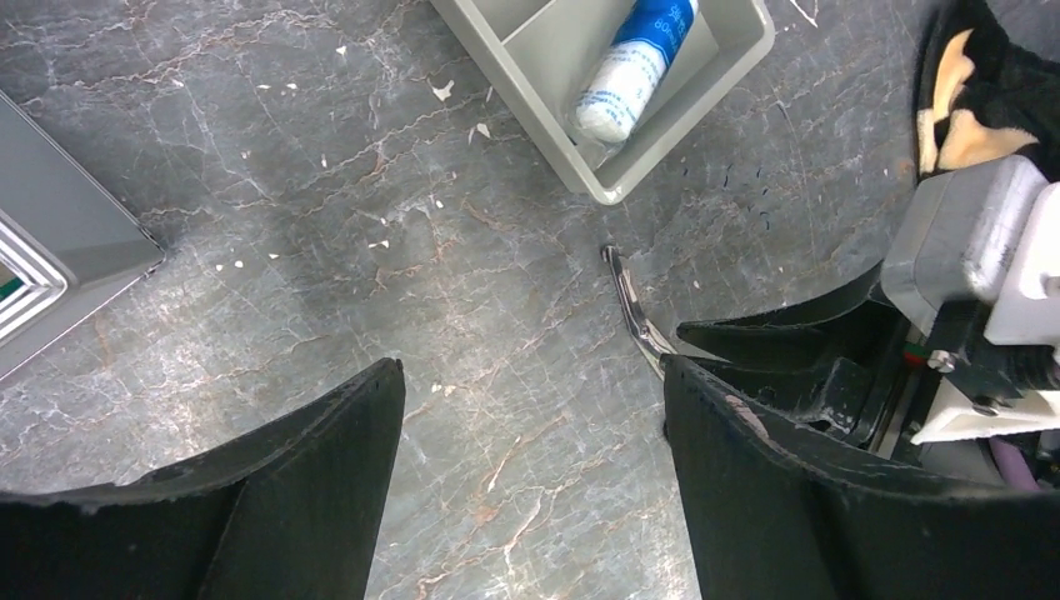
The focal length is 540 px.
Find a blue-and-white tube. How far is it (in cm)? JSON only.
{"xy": [609, 109], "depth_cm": 25.0}
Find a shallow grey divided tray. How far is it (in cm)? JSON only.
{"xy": [535, 43], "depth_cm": 26.6}
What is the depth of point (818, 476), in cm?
6.9
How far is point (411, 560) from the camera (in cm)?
27.5
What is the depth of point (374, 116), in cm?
23.9
